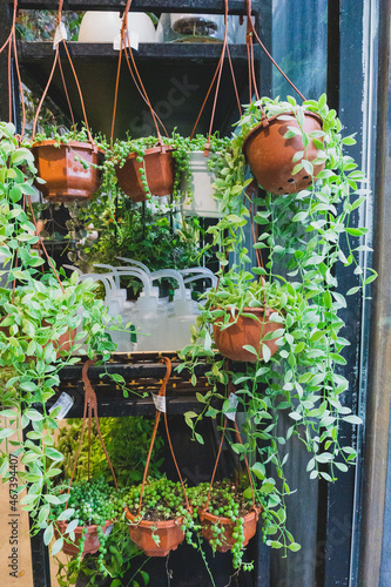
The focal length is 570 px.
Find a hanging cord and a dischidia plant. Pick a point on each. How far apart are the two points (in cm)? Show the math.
Hanging cord: at (168, 437), depth: about 121.7 cm
Dischidia plant: at (285, 303), depth: about 110.9 cm
Gap across the image: about 37.2 cm
Depth gap = 121.7 - 110.9 = 10.8 cm
Total distance = sqrt(gap across the image^2 + depth gap^2) = sqrt(37.2^2 + 10.8^2) = 38.7 cm
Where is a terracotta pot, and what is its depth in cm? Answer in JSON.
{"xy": [281, 154], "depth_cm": 107.9}
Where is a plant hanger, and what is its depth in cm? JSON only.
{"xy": [166, 526], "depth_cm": 119.7}
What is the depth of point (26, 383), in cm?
111.9
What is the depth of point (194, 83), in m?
1.460
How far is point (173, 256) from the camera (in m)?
1.746
